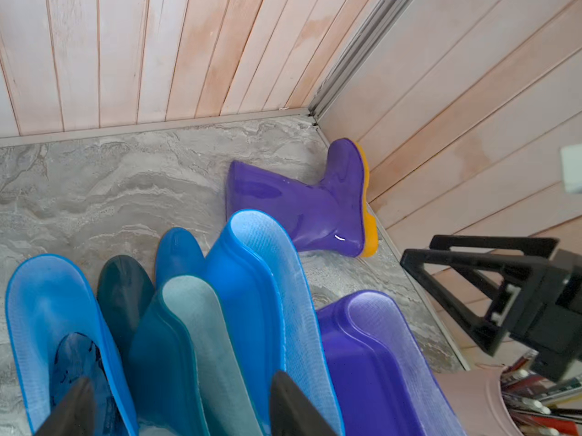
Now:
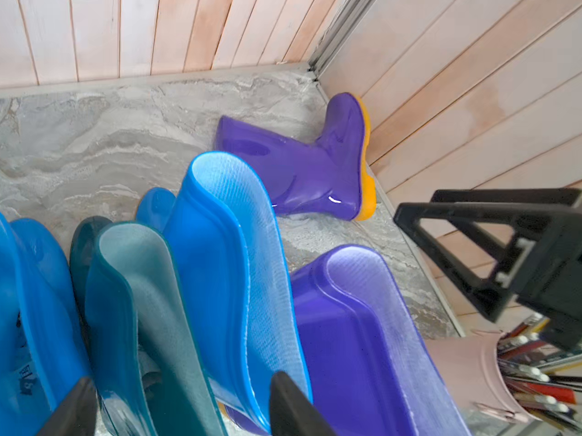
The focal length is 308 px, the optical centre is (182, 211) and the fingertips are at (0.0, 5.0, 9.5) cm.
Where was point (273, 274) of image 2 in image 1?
[302, 316]
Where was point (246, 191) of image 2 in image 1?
[274, 243]
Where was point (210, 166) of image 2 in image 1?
[243, 221]
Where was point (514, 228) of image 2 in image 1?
[502, 275]
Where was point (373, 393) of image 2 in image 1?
[393, 425]
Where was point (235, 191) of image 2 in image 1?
[265, 243]
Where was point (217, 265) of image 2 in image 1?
[251, 308]
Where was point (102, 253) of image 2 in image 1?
[165, 302]
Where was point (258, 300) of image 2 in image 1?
[289, 340]
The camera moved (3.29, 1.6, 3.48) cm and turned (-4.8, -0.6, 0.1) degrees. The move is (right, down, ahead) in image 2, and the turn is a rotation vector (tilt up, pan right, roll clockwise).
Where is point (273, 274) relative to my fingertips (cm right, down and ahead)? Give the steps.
In image 1: (302, 316)
Lens distortion: small
Corrected for the turn = (302, 316) rotated by (4.8, 0.6, -0.1) degrees = (303, 288)
Disparity in x = 303 − 273 = 30 px
Pixels from centre = 303 − 182 = 121 px
Depth = (focal length × move right − pixels from centre × move ahead) / disparity = (308 × 3.29 − 121 × 3.48) / 30 = (1013.32 − 421.08) / 30 = 592.24 / 30 = 19.7 cm
Right of the camera ≈ 5.8 cm
Down from the camera ≈ 3.7 cm
From the fingertips = (right, down, depth) − fingertips = (5.8, 3.7, 19.7) − (0.0, 5.0, 9.5) = (5.8, -1.3, 10.2) cm
Between the fingers? no
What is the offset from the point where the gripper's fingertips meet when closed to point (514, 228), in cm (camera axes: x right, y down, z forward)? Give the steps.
In image 1: (502, 275)
Lens distortion: small, but non-square pixels can throw off triangulation
Estimated depth ≈ 17.2 cm
Right of the camera = (x − centre x) × depth / focal length = (514 − 182) × 17.2 / 308 = 18.5 cm
Down from the camera = (y − centre y) × depth / focal length = (228 − 211) × 17.2 / 308 = 0.9 cm
From the fingertips = (right, down, depth) − fingertips = (18.5, 0.9, 17.2) − (0.0, 5.0, 9.5) = (18.5, -4.1, 7.7) cm
Between the fingers? no
